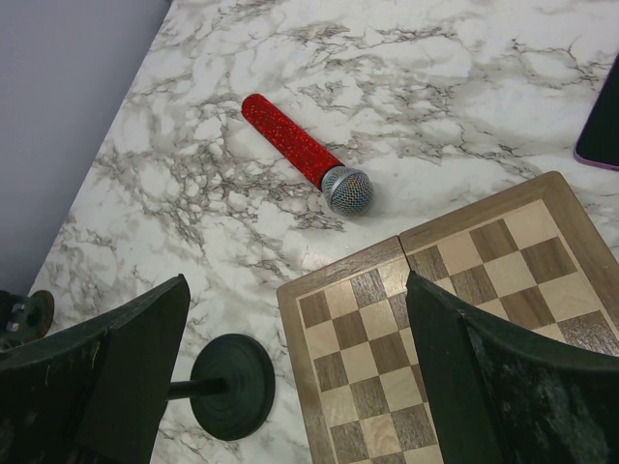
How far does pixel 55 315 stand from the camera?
629 millimetres

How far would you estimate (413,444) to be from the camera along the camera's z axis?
30.6 cm

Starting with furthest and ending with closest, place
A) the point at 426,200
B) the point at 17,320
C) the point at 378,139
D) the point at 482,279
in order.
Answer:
the point at 17,320 > the point at 378,139 > the point at 426,200 > the point at 482,279

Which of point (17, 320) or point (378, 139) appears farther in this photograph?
point (17, 320)

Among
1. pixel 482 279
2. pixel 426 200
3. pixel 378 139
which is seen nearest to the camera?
pixel 482 279

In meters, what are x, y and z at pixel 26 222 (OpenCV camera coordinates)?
(-0.523, -0.021, 0.687)

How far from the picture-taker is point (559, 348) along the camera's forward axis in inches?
2.97

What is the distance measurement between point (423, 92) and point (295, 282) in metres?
0.253

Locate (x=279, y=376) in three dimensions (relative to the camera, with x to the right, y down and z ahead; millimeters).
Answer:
(-35, 153, 406)

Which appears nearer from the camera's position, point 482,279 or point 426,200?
point 482,279

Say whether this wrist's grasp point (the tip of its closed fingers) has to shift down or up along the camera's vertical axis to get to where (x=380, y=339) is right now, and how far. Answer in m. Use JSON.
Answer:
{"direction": "down", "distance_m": 0.076}

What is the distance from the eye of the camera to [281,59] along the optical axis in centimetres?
54.2

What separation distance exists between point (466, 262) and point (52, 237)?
0.753m

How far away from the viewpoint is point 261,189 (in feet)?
1.610

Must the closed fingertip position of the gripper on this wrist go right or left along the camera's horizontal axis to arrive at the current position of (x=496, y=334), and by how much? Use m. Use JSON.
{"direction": "right", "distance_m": 0.047}

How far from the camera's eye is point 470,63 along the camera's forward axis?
1.322 ft

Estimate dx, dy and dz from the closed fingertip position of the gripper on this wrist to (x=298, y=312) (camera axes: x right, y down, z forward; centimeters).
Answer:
(-0.8, 6.1, 24.0)

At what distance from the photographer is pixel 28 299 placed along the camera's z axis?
2.012 feet

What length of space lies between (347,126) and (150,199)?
335 mm

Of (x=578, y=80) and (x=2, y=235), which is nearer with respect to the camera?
(x=578, y=80)

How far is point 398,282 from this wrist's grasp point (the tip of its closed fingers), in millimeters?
218

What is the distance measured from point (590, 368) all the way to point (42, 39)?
835mm

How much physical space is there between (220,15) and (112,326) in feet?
2.257

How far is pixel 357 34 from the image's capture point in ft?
1.605

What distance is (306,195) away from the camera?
0.455 metres

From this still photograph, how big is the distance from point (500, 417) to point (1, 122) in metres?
0.806

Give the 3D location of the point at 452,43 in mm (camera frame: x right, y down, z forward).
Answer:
(156, -212, 420)
